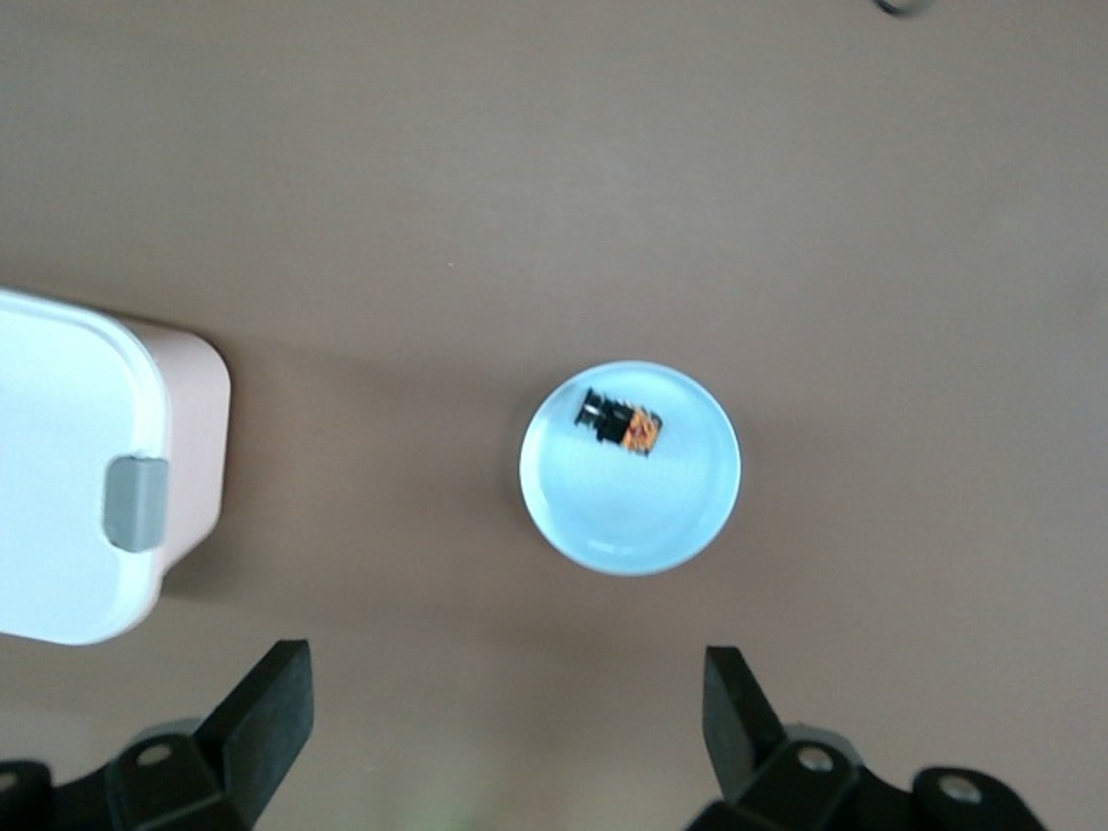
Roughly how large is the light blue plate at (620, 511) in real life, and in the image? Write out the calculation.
Real size ≈ 18.6 cm
Opposite edges: (520, 468), (740, 468)
Apparent size = 740 - 520 = 220 px
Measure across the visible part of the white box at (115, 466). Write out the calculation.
Real size ≈ 21.6 cm
Opposite edges: (115, 319), (115, 634)
Apparent size = 634 - 319 = 315 px
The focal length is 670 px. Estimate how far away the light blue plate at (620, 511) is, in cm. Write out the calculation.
Depth = focal length · real size / apparent size = 670 · 18.6 / 220 = 56.6 cm
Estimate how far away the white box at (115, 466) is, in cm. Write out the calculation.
Depth = focal length · real size / apparent size = 670 · 21.6 / 315 = 45.9 cm
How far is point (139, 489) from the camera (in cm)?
43.2
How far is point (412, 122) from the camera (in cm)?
53.4
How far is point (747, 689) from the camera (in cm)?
12.7
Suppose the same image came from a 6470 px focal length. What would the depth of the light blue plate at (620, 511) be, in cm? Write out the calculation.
Depth = focal length · real size / apparent size = 6470 · 18.6 / 220 = 547.0 cm
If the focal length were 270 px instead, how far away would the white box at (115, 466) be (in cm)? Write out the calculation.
Depth = focal length · real size / apparent size = 270 · 21.6 / 315 = 18.5 cm
